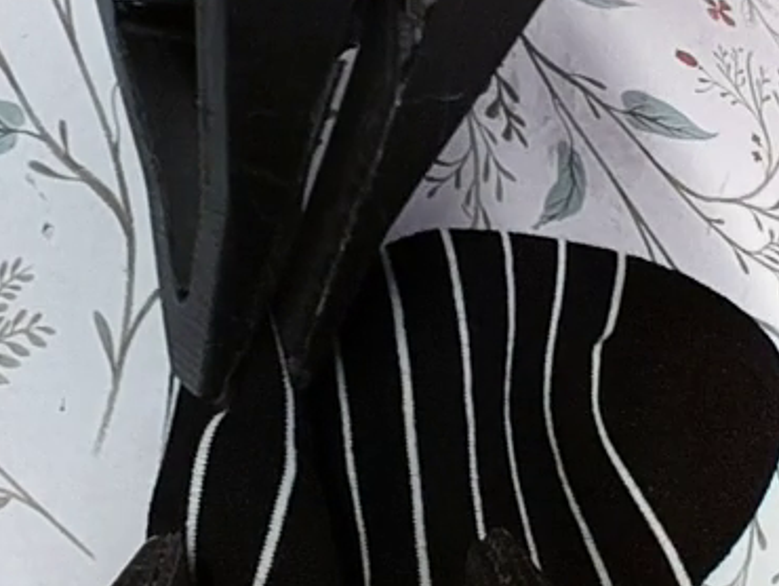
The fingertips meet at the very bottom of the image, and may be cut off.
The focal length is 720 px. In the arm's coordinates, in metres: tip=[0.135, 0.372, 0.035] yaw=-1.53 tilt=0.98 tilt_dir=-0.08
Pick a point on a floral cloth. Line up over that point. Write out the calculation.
Floral cloth: at (678, 119)
Going straight down, the gripper lands at: (328, 566)
Gap right in the picture ≈ 0.104 m
Gap up in the picture ≈ 0.107 m
Picture right, in the arm's axes = (cos(yaw), sin(yaw)) = (cos(-1.53), sin(-1.53)) = (0.041, -0.999)
Picture up, in the arm's axes = (-sin(yaw), cos(yaw)) = (0.999, 0.041)
Move = gap right * picture right + gap up * picture up = 0.104 * (0.041, -0.999) + 0.107 * (0.999, 0.041) = (0.111, -0.100) m
Target = tip + move = (0.135, 0.372) + (0.111, -0.100) = (0.246, 0.272) m
Length of the move = sqrt(0.111^2 + (-0.100)^2) = 0.149 m
Lined up to begin with (within 0.02 m)? 0.149 >= 0.02, so no
